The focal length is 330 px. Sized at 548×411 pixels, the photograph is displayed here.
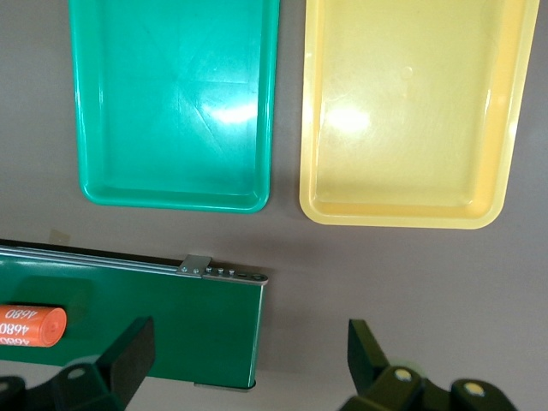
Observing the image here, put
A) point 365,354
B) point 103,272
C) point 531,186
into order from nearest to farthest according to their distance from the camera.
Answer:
point 365,354
point 103,272
point 531,186

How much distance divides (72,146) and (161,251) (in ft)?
0.62

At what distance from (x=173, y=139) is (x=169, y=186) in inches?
2.55

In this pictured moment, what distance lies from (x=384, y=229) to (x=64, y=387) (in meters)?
0.42

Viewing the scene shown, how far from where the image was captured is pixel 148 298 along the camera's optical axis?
419 mm

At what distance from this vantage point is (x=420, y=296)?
1.580ft

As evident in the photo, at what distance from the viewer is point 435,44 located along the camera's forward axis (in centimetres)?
41.3

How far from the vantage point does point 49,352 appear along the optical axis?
0.44 meters

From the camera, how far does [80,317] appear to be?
42.7 centimetres

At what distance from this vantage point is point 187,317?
0.42 meters

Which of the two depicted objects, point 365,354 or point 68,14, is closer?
point 365,354

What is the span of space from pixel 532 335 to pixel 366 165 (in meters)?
0.36

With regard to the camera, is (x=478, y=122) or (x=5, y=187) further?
(x=5, y=187)

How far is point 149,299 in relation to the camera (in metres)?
0.42

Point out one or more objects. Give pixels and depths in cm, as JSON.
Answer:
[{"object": "green tray", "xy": [175, 103], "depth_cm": 43.8}, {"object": "yellow tray", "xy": [411, 111], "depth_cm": 43.0}]

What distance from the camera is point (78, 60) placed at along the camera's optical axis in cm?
40.8

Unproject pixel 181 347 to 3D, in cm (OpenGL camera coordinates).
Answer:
(-12.5, -18.4, -43.2)

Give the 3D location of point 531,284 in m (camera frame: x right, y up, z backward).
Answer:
(0.368, -0.112, -0.474)
